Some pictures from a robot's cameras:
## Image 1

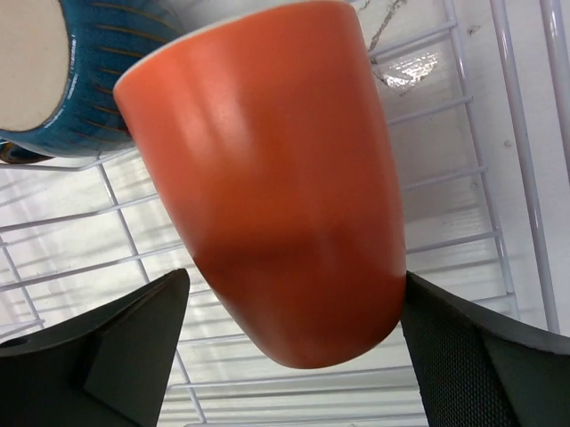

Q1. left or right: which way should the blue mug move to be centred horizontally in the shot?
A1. right

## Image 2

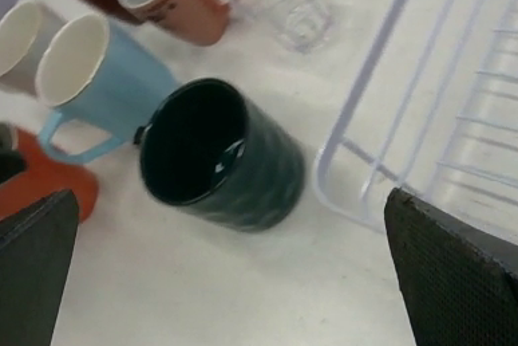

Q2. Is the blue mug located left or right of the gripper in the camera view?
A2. left

